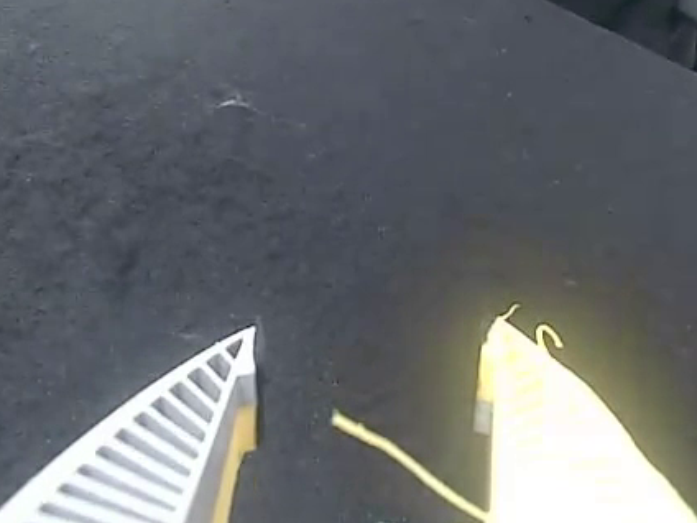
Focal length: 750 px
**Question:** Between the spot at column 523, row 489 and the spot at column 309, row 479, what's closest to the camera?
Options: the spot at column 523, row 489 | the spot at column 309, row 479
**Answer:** the spot at column 523, row 489

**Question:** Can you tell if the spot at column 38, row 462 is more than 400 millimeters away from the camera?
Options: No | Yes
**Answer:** No

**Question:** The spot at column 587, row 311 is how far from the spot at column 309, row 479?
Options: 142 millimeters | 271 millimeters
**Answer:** 142 millimeters

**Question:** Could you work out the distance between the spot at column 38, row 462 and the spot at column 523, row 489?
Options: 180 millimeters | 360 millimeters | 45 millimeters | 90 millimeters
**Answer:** 180 millimeters

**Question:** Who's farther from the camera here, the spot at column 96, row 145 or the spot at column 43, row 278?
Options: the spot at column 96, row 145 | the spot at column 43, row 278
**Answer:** the spot at column 96, row 145

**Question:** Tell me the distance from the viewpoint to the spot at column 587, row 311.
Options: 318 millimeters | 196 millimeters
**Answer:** 318 millimeters

